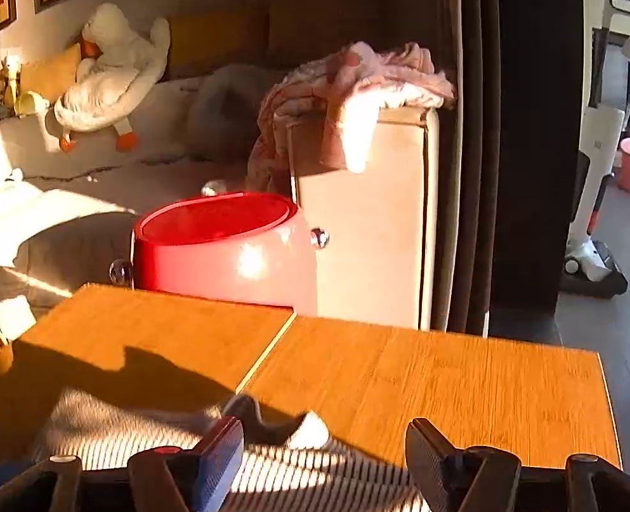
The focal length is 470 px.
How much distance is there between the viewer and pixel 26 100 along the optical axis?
1742mm

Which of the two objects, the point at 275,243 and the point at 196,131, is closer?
the point at 275,243

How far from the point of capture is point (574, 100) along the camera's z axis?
3.542 feet

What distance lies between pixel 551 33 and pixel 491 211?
1.689ft

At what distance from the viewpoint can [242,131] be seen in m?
1.35

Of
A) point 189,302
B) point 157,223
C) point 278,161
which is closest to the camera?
point 189,302

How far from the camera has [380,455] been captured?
26.7 centimetres

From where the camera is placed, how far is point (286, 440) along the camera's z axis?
0.793 feet

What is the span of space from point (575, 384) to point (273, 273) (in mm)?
365

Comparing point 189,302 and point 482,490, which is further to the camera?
point 189,302

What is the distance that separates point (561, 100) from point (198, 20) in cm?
120.9

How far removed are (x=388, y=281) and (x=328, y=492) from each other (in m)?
0.64

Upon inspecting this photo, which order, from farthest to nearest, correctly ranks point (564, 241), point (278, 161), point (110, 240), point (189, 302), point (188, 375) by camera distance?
point (564, 241)
point (110, 240)
point (278, 161)
point (189, 302)
point (188, 375)

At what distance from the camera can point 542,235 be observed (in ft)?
4.02

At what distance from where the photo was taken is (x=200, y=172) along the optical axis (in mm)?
1287

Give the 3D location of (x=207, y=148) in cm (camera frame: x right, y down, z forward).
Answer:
(-32.2, -33.1, 139.3)

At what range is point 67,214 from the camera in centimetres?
110.9

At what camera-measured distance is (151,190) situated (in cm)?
117.7

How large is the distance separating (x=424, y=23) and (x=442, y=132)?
0.72 m

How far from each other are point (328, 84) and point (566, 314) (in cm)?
111.1

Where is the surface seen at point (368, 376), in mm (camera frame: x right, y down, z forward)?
(39, 88, 339)

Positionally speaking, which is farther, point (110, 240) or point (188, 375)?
point (110, 240)

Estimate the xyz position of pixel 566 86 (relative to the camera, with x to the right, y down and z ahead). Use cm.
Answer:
(64.2, -46.0, 105.7)
